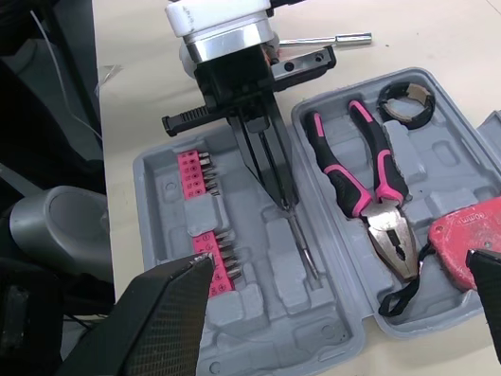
1. Before the grasp: does the black tape roll at [409, 90] fit within a 0.08 metres grip aperture?
Yes
